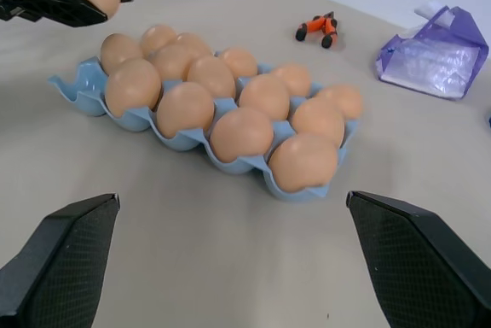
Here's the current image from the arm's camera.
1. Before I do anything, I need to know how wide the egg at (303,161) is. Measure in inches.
Around 1.8in.
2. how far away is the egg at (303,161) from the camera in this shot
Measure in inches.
Around 9.0in.
